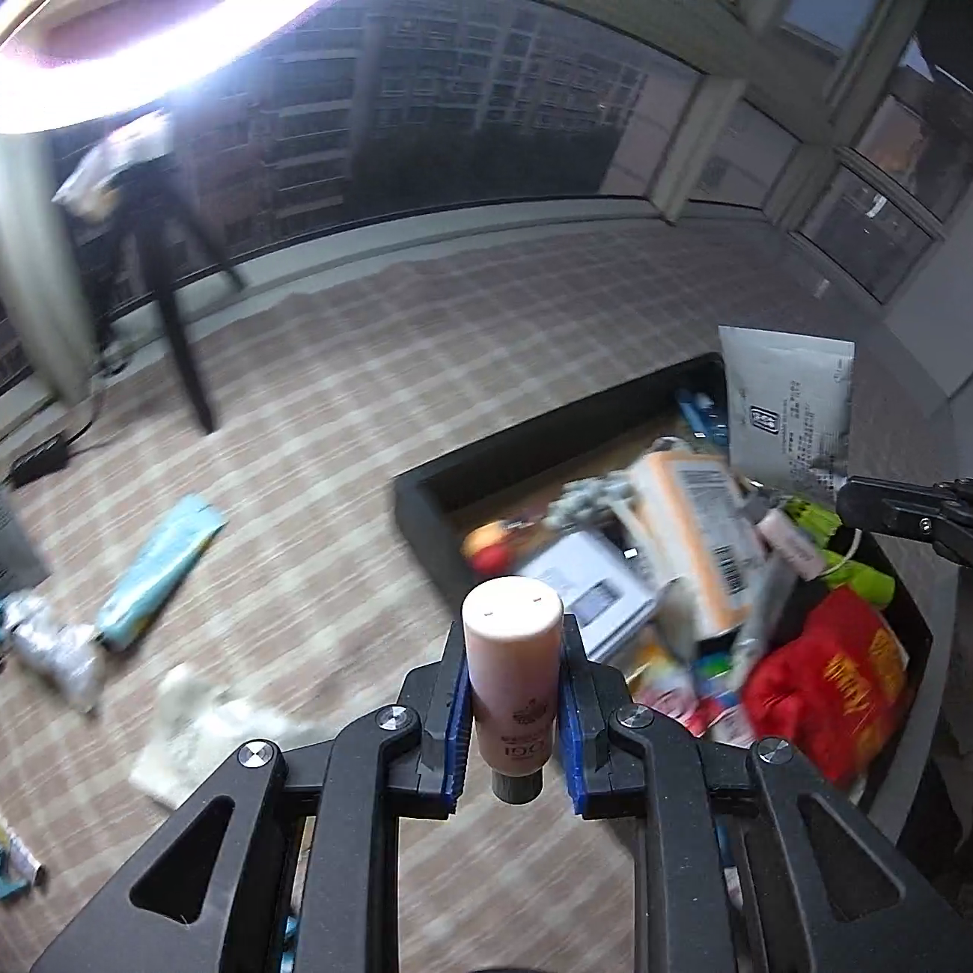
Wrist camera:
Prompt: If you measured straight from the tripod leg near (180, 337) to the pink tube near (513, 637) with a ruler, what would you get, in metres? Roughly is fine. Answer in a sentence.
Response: From the tripod leg near (180, 337) to the pink tube near (513, 637) it is 0.28 metres.

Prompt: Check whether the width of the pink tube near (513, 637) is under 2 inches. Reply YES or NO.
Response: YES

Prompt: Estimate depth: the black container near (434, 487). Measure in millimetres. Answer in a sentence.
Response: The camera sees the black container near (434, 487) at a depth of 243 millimetres.

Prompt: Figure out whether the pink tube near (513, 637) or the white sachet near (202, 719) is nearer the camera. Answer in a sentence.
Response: Between the white sachet near (202, 719) and the pink tube near (513, 637), the one that comes first in depth is the pink tube.

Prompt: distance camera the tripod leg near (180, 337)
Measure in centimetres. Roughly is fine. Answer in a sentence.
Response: Measured from the camera, the tripod leg near (180, 337) is 21 centimetres away.

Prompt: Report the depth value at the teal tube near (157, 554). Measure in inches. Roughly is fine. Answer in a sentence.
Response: The camera sees the teal tube near (157, 554) at a depth of 8 inches.

